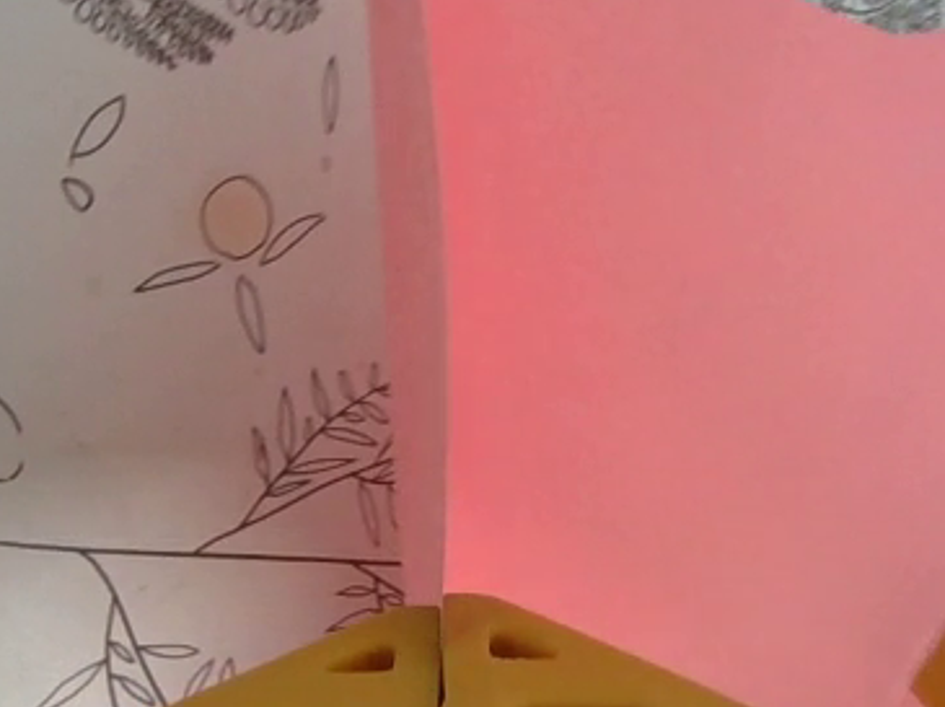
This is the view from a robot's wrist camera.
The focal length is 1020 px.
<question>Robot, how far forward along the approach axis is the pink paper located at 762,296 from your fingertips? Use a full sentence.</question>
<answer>The forward distance from the fingertips along the gripper's pointing direction to the pink paper located at 762,296 is 4.4 centimetres.</answer>
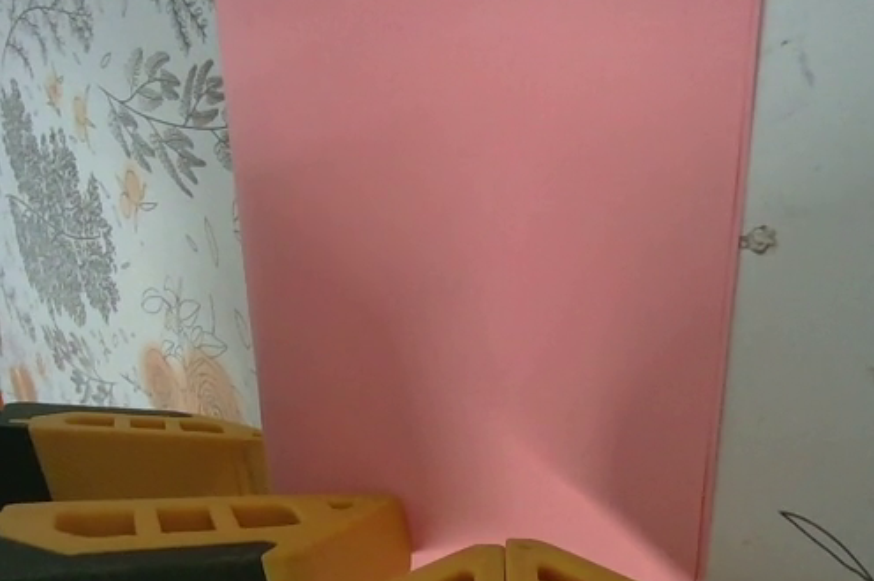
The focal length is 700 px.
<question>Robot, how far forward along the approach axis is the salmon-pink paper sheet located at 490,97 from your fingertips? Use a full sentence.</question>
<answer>The forward distance from the fingertips along the gripper's pointing direction to the salmon-pink paper sheet located at 490,97 is 3.6 centimetres.</answer>
